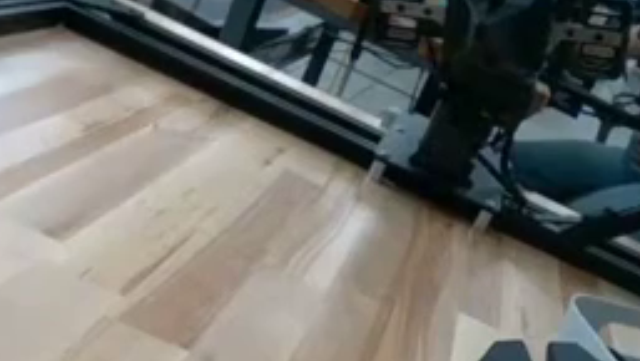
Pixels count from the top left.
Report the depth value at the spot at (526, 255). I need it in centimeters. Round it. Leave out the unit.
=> 72
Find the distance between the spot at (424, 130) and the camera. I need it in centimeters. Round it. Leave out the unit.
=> 81
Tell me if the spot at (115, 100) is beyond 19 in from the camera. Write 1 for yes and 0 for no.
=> 1
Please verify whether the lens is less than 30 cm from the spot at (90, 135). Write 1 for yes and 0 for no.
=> 0
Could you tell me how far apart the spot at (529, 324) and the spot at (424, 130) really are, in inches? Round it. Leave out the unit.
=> 11
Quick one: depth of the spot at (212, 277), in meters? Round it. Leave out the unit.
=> 0.49
